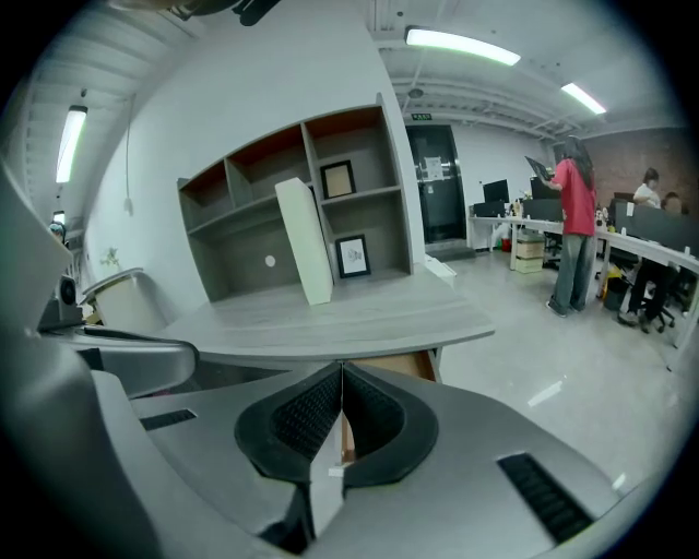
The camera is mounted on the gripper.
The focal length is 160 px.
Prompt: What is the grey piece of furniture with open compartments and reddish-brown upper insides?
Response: It is a shelving unit attached to a desk.

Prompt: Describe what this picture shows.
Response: A wide-angle view from a robot gripper shows a desk with shelves holding picture frames, with people and workstations in an office to the right.

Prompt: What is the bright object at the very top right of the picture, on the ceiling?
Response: A ceiling light

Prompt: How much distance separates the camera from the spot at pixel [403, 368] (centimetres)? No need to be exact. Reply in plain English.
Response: 33 cm or so.

